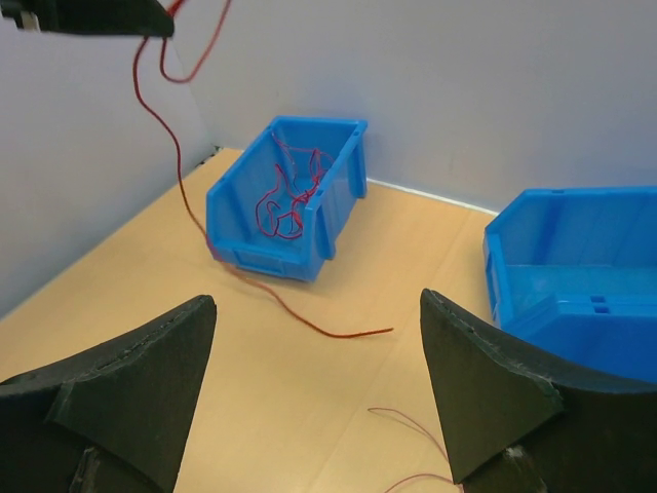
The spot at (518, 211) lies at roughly 43.9 centimetres from the camera.
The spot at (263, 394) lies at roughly 43.0 centimetres from the camera.
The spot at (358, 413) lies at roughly 40.2 centimetres from the camera.
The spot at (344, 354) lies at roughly 45.0 centimetres from the camera.
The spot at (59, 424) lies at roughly 6.4 centimetres from the camera.
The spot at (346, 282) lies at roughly 52.3 centimetres from the camera.
